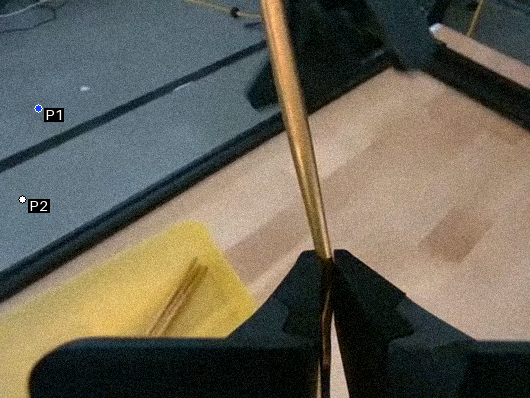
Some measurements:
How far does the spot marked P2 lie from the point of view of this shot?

Approximately 4.9 feet.

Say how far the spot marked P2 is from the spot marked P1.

Approximately 1.9 feet.

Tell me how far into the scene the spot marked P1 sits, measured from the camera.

Approximately 6.0 feet.

